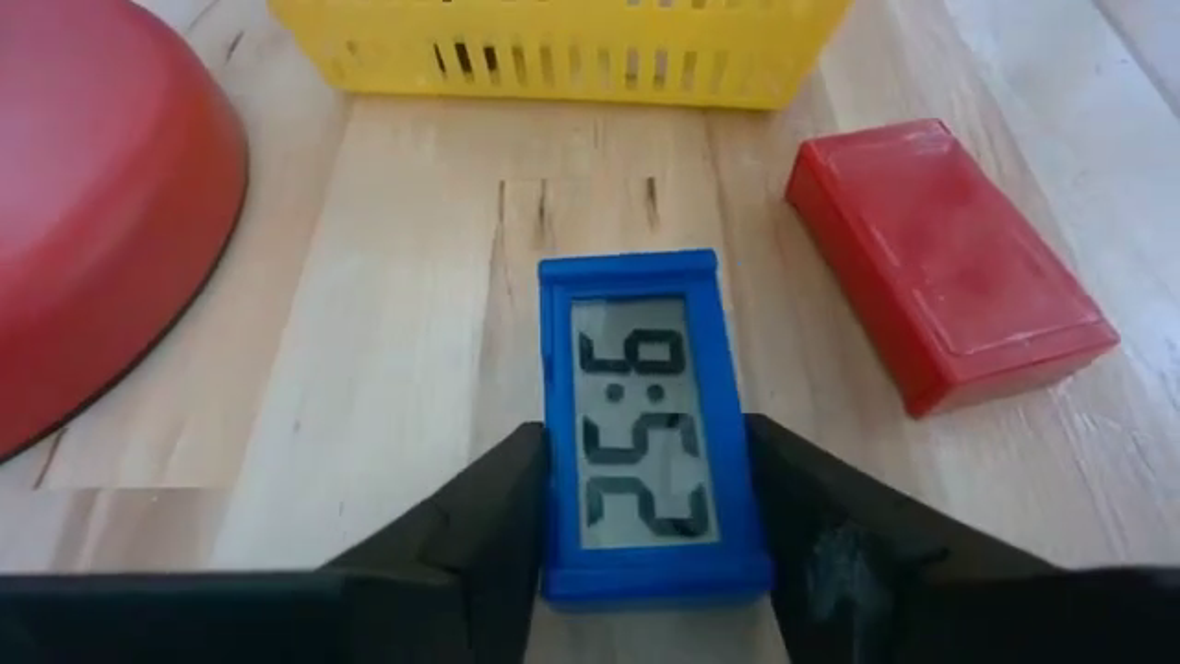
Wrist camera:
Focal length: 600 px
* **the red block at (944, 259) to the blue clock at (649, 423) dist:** 6.3 cm
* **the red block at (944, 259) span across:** 3.5 cm
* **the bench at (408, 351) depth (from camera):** 12.1 cm
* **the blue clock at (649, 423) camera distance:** 10.0 cm
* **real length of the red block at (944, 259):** 5.9 cm
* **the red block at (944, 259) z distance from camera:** 10.9 cm
